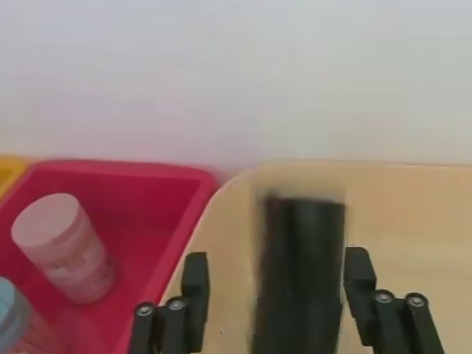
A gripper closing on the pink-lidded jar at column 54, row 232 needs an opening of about 47 millimetres.
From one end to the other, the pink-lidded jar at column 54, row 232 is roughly 89 millimetres.
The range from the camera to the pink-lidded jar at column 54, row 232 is 312 millimetres.
